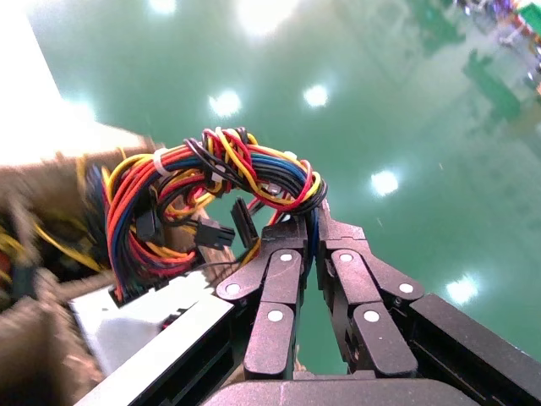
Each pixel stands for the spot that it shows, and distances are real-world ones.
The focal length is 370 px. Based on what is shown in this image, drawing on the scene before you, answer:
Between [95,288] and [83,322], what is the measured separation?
2.2 centimetres

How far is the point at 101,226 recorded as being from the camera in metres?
0.239

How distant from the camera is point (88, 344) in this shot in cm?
21.4

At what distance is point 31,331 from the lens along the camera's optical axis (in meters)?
0.219

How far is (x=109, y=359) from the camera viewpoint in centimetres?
21.5

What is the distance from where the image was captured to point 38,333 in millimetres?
227

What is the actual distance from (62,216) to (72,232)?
0.013m

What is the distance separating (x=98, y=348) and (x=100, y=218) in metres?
0.078

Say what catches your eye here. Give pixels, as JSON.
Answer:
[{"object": "grey casing", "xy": [153, 315]}, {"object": "wires", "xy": [221, 168]}]

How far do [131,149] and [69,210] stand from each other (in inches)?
2.34

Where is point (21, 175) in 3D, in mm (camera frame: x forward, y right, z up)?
(231, -153, 17)

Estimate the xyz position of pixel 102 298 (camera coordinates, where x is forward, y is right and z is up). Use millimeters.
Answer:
(231, -104, -59)

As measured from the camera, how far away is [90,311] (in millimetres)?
224

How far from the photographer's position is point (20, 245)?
230mm

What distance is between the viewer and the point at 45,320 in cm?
21.8
